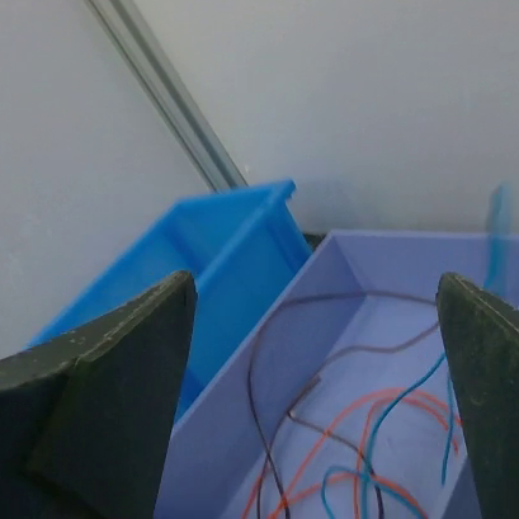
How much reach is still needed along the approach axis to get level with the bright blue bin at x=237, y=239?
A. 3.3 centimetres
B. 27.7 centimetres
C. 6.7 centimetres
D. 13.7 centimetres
D
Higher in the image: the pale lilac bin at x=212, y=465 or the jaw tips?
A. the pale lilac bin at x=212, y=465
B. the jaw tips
B
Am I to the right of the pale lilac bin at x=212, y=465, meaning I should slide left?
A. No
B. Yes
B
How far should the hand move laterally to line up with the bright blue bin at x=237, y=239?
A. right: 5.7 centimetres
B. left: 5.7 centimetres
B
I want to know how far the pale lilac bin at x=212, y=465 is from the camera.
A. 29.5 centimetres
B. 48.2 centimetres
A
